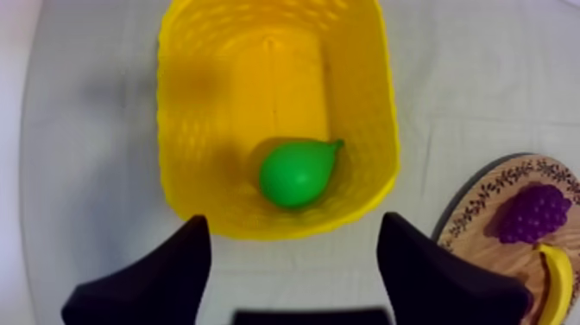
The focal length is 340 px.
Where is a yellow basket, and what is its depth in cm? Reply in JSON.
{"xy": [367, 104], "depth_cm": 30.3}
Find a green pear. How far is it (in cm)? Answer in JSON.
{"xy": [296, 173], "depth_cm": 30.4}
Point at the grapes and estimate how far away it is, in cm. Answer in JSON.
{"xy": [535, 212], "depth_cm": 32.9}
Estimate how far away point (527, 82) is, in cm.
38.0
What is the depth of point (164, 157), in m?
0.244
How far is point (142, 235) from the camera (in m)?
0.358
